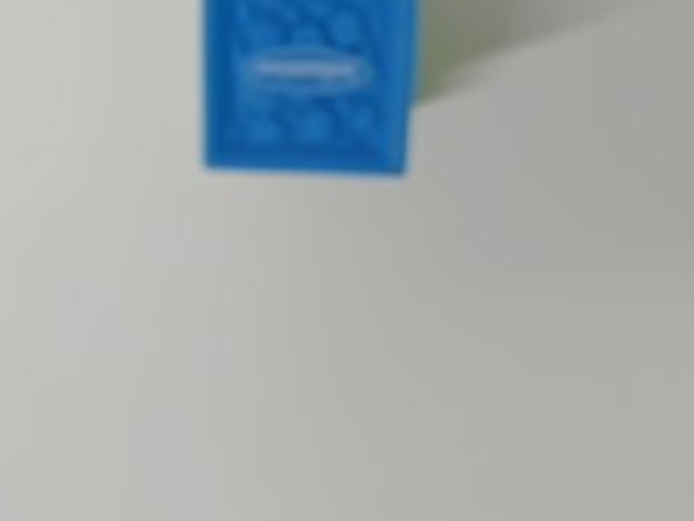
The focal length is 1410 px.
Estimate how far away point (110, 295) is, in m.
0.49
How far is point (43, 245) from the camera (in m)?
0.48
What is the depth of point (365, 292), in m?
0.48
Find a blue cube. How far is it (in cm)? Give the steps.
Location: (309, 23)
Edges: (205, 58), (415, 58)
Apparent size = 415 − 205 = 210 px
Actual size ≈ 5.3 cm
Distance from the camera = focal length × actual size ÷ apparent size = 1410 × 5.3 ÷ 210 = 35.6 cm
